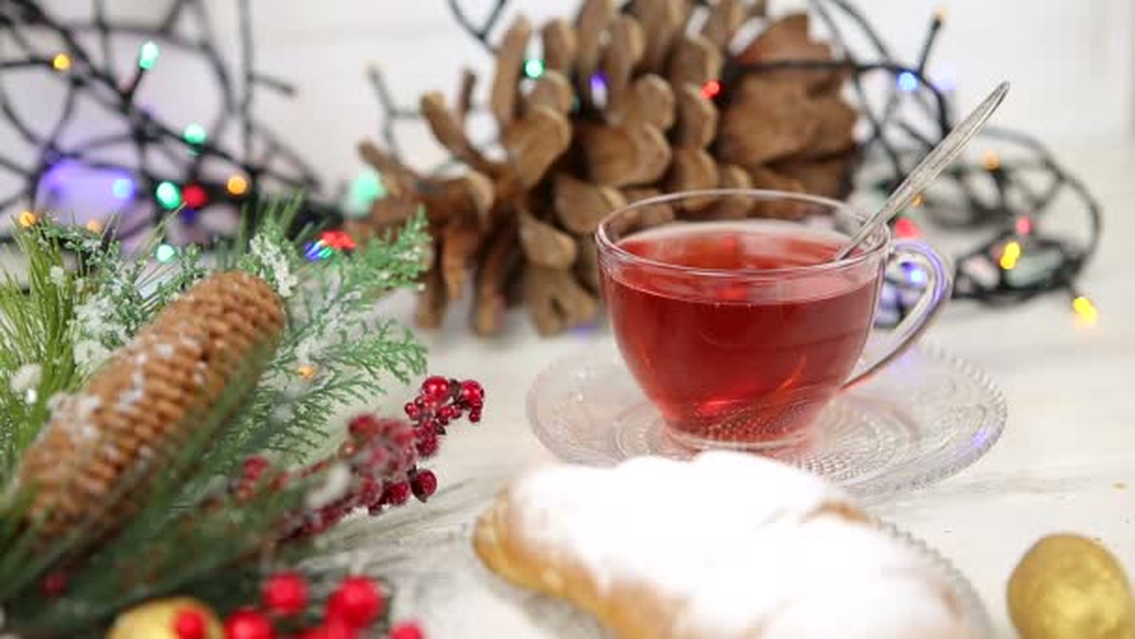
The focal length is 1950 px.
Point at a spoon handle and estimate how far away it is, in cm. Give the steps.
Pixel: (928, 169)
Endpoints: (839, 258), (1007, 83)
Apparent size = √((1007 − 839)² + (258 − 83)²) = 243 px
Real size ≈ 7.1 cm
Distance = focal length × real size / apparent size = 1950 × 7.1 / 243 = 57.0 cm
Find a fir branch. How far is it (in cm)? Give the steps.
Pixel: (323, 337)
Endpoints: (228, 471), (419, 215)
Apparent size = √((419 − 228)² + (471 − 215)²) = 319 px
Real size ≈ 9.3 cm
Distance = focal length × real size / apparent size = 1950 × 9.3 / 319 = 56.8 cm
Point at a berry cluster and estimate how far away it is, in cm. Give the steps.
Pixel: (376, 458)
Endpoints: (238, 497), (484, 398)
Apparent size = √((484 − 238)² + (497 − 398)²) = 265 px
Real size ≈ 6.9 cm
Distance = focal length × real size / apparent size = 1950 × 6.9 / 265 = 50.8 cm
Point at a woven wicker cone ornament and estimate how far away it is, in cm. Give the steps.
Pixel: (146, 404)
Endpoints: (32, 522), (264, 283)
Apparent size = √((264 − 32)² + (522 − 283)²) = 333 px
Real size ≈ 8.3 cm
Distance = focal length × real size / apparent size = 1950 × 8.3 / 333 = 48.6 cm
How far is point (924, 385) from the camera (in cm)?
61.1
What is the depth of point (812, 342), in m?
0.565
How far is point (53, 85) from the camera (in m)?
0.773
